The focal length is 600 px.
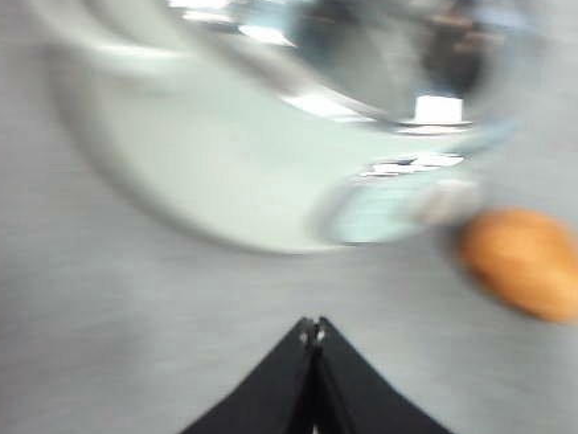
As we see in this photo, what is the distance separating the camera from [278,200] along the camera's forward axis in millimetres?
288

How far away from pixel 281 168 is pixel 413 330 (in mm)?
163

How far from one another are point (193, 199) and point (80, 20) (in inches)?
3.84

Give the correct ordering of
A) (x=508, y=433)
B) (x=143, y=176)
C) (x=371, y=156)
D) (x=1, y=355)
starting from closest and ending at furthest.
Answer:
(x=371, y=156) < (x=1, y=355) < (x=143, y=176) < (x=508, y=433)

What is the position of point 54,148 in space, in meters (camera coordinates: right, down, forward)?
(-0.133, -0.039, 0.349)

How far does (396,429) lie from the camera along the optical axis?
84 millimetres

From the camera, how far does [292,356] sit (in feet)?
0.36

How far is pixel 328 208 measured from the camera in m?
0.29

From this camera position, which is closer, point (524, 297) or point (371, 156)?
point (371, 156)

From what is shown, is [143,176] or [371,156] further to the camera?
[143,176]

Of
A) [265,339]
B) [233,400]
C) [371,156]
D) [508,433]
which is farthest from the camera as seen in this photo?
[508,433]

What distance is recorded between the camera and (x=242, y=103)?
0.25 meters

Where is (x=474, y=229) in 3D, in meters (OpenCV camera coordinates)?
(0.129, 0.009, 0.413)

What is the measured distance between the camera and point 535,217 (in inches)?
15.76

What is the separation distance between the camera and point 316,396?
0.368ft

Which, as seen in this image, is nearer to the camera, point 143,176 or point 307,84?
point 307,84

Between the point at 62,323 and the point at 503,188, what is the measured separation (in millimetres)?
340

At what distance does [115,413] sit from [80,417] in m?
0.02

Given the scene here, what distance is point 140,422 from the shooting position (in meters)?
0.29

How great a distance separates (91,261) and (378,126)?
6.73 inches

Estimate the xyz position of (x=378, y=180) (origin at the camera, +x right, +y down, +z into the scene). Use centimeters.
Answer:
(4.1, -1.7, 27.2)

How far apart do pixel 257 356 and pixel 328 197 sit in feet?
0.34

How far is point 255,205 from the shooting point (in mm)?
294
